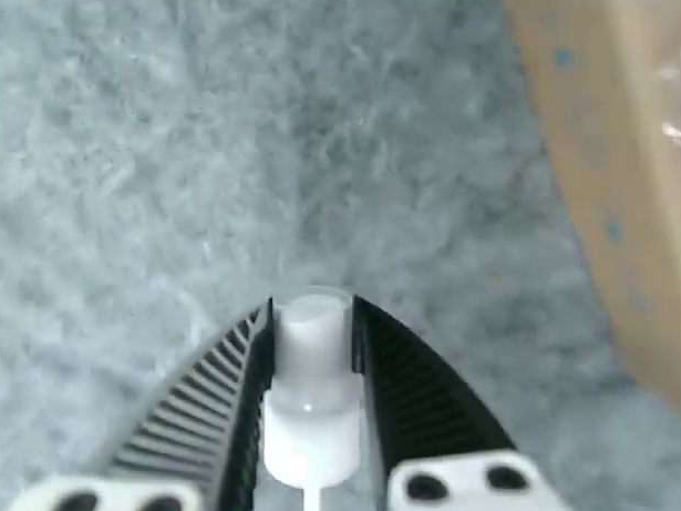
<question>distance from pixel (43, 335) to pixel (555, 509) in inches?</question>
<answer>6 inches.</answer>
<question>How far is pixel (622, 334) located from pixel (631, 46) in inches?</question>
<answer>3 inches.</answer>
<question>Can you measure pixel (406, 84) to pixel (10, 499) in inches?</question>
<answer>8 inches.</answer>
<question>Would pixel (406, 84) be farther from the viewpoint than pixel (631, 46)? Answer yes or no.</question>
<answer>Yes.</answer>
